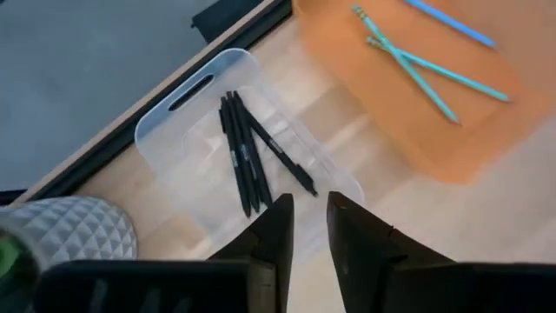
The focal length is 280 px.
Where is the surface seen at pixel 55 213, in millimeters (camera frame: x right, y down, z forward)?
(-208, 50, 257)

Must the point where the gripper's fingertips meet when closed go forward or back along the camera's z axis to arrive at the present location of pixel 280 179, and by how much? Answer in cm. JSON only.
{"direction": "forward", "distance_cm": 22.7}

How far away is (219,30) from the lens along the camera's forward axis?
695 mm

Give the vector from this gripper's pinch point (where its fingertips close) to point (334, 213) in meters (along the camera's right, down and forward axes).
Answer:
(0.007, -0.001, -0.018)

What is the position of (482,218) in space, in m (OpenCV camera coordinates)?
(0.238, 0.070, 0.328)

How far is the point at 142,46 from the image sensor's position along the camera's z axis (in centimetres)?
121.0

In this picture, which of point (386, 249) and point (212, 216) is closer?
point (386, 249)

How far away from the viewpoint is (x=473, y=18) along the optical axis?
33.2 centimetres

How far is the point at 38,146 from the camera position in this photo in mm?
1209

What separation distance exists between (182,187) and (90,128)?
1127 mm

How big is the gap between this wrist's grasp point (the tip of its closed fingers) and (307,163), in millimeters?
228

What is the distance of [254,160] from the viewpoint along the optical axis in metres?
0.330

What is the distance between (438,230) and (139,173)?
0.365 m

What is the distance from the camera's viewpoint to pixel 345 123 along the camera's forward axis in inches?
13.27

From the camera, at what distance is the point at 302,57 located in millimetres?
340

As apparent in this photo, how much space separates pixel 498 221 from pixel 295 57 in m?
0.309

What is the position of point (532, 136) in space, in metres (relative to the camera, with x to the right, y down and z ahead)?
(0.299, -0.027, 0.331)

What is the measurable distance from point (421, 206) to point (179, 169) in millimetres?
293

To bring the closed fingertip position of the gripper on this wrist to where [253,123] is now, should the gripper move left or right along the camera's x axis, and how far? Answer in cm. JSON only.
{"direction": "left", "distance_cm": 4.3}

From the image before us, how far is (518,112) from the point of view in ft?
1.087

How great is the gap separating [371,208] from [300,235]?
3.55 inches

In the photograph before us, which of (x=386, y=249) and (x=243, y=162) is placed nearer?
(x=386, y=249)

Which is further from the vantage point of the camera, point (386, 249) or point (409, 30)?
point (409, 30)

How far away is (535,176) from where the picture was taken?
0.329 m

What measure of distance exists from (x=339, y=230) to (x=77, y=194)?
36.9 centimetres
